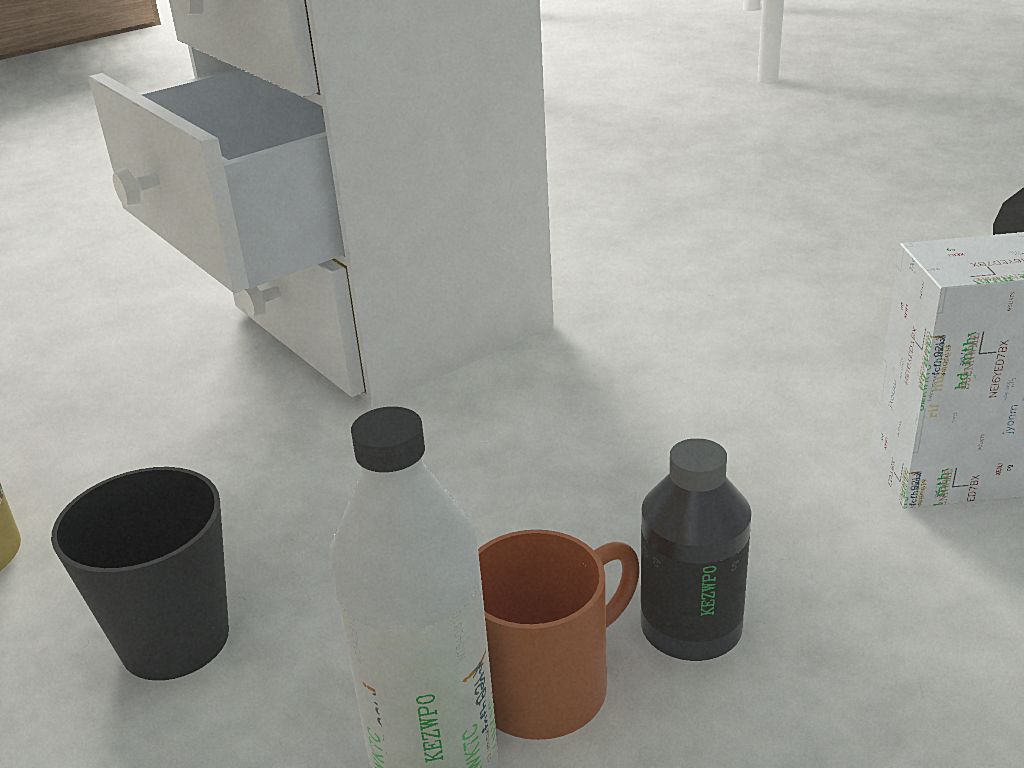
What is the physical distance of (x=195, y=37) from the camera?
84.1 cm

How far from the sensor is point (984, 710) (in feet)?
1.911

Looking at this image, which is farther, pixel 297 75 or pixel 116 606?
pixel 297 75

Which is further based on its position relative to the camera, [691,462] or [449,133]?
[449,133]

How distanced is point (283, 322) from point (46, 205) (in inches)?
19.87

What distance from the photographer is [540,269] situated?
0.918 m

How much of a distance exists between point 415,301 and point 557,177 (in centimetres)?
44.5

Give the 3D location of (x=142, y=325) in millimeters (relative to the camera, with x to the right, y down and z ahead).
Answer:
(-336, -53, 1000)

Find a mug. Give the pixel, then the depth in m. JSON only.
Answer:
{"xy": [555, 656], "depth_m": 0.552}

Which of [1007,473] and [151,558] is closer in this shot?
[151,558]

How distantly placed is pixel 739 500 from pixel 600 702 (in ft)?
0.436

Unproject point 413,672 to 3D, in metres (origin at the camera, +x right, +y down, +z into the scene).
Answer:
(-0.044, 0.130, 0.495)

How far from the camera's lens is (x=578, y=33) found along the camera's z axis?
1.738 m

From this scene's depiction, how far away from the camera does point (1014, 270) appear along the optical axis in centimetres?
64.8

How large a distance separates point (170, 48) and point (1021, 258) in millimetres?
1511

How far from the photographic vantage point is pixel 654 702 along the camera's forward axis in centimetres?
60.0

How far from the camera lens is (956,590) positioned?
2.160 ft

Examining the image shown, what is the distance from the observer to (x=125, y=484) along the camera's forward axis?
64.4 cm
